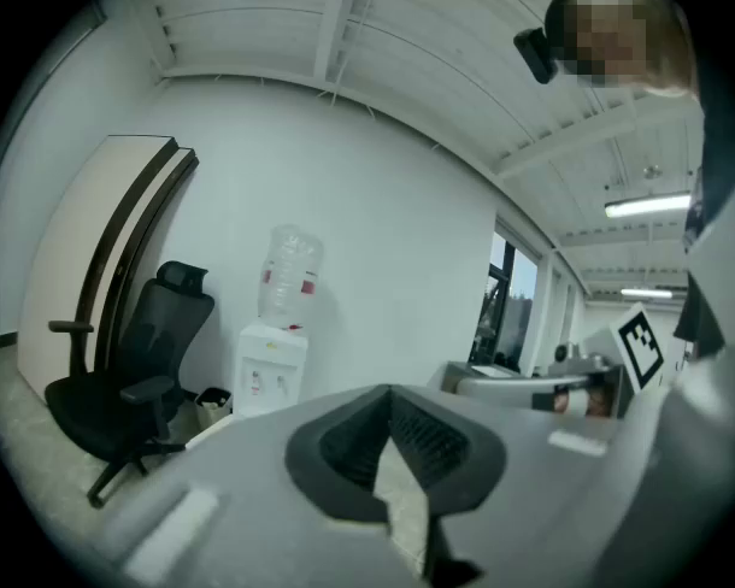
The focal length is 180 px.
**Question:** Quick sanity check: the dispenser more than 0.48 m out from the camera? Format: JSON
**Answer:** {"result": true}

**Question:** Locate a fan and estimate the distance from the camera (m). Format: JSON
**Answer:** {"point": null, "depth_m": null}

